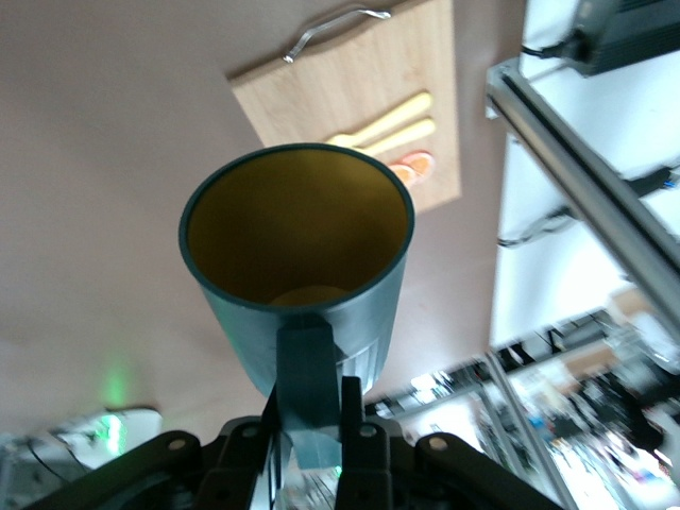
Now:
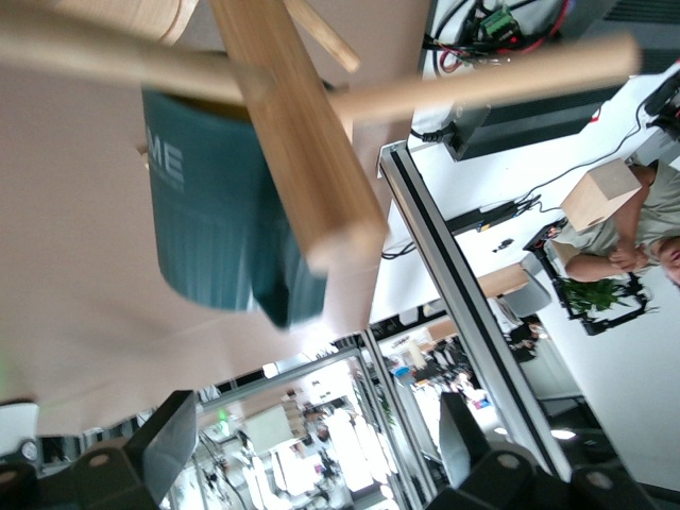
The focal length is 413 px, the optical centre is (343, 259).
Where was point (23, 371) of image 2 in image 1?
[144, 369]
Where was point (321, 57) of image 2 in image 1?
out of view
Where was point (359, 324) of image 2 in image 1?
[479, 346]
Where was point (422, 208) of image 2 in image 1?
[548, 126]
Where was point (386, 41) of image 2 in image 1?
out of view
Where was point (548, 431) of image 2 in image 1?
out of view
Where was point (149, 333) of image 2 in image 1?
hidden
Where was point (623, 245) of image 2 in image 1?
out of view
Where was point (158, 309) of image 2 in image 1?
hidden
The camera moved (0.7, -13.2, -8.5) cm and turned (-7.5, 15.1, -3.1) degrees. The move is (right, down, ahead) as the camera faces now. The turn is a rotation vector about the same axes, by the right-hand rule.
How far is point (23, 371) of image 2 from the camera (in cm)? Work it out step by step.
Same point in image 1: (144, 369)
Lens distortion: small
Corrected for the turn = (144, 369) rotated by (7.5, -15.1, 3.1) degrees = (-11, 312)
Disparity in y = 312 - 371 = -59 px
Pixels from centre = 312 - 259 = 53 px
Depth = (focal length * move down - pixels from centre * move ahead) / disparity = (413 * (-13.2) - 53 * (-8.5)) / (-59) = (-5451.6 - (-450.5)) / (-59) = -5001.1 / (-59) = 84.8 cm
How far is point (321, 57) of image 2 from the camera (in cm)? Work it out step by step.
Same point in image 1: out of view, so can't triangulate
Depth by eye ~ 41.5 cm
